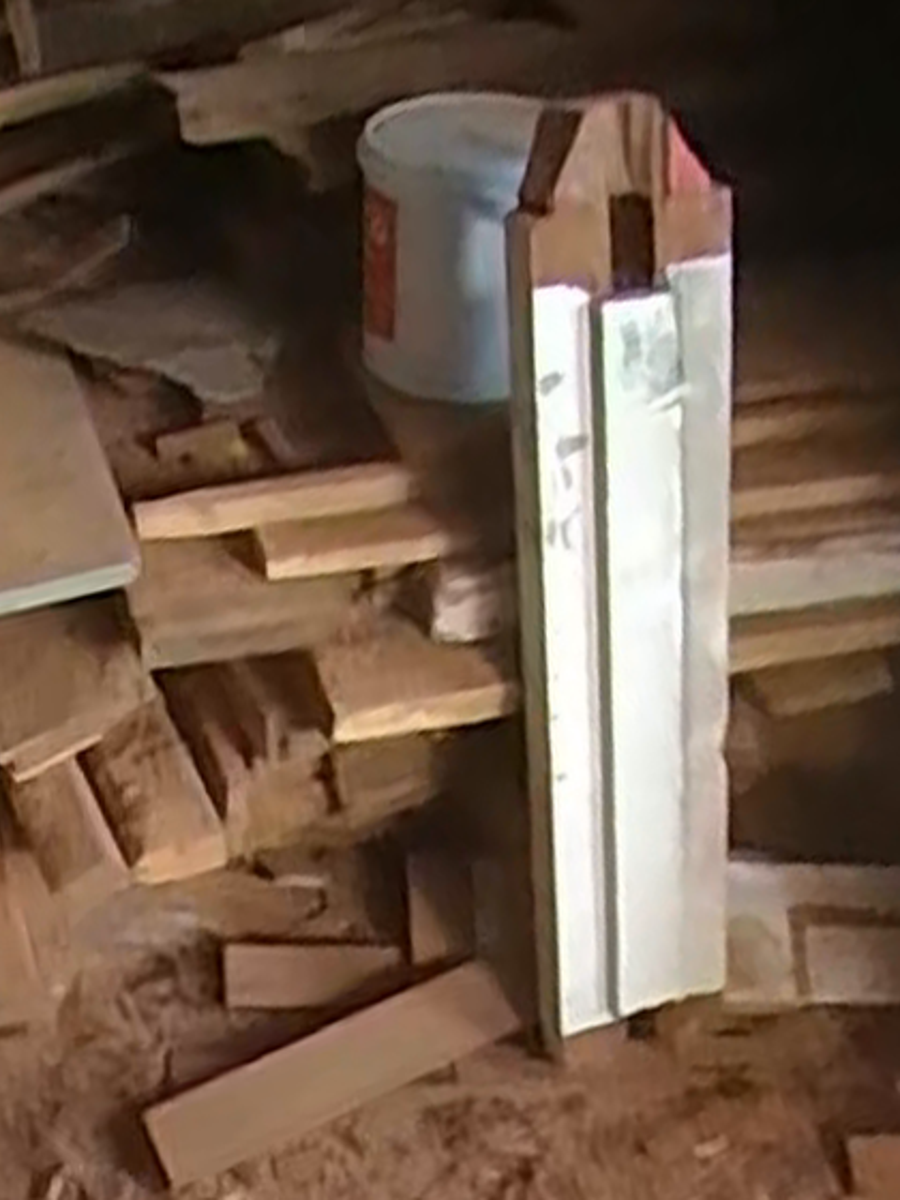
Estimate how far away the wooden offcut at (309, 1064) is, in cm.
144.7
